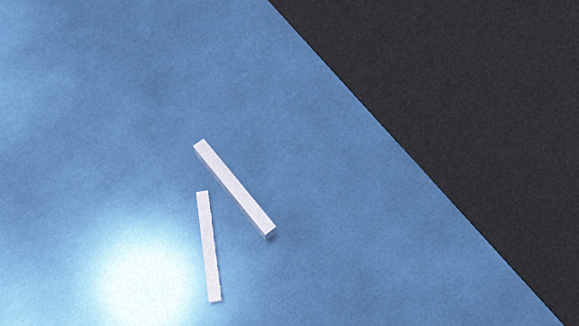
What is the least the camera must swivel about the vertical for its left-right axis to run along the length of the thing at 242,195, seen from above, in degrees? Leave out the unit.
51
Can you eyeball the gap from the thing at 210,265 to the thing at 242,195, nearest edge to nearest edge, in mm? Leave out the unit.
13
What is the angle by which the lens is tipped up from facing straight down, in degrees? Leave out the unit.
23
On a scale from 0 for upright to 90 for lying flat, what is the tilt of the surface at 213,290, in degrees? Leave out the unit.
90
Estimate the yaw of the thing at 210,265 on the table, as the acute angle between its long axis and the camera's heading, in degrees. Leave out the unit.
12
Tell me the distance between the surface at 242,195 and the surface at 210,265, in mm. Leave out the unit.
64
